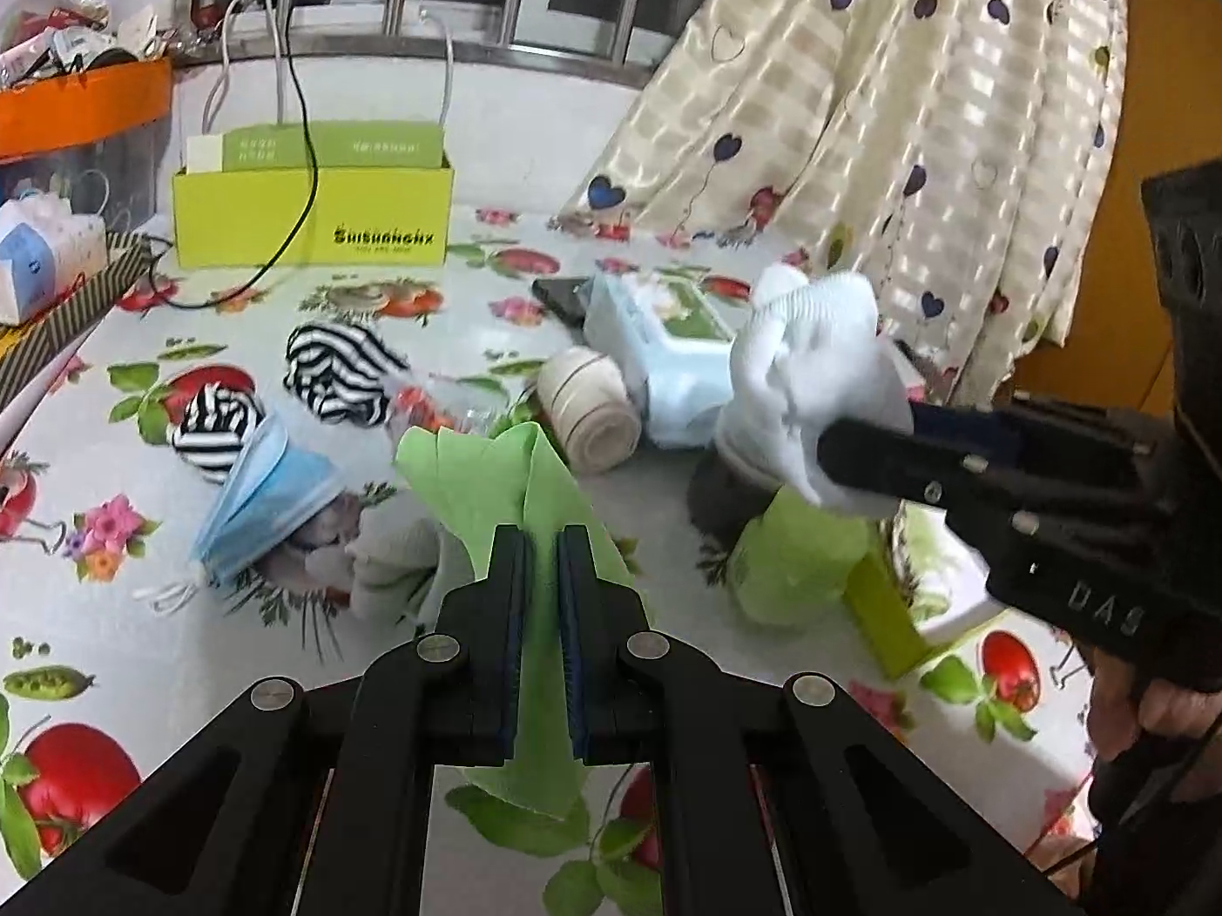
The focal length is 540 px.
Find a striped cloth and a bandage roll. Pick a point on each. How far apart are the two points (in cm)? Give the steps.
Striped cloth: at (336, 366), depth ≈ 28.1 cm
Bandage roll: at (597, 428), depth ≈ 28.2 cm
Offset in the image plane ≈ 14.6 cm
Depth offset = 28.2 - 28.1 = 0.1 cm
Total distance = √(offset in the image plane² + depth offset²) = √(14.6² + 0.1²) = 14.6 cm
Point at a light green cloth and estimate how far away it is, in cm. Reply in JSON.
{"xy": [476, 483], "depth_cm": 14.4}
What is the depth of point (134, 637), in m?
0.167
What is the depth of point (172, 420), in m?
0.272
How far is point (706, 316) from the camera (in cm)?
34.6
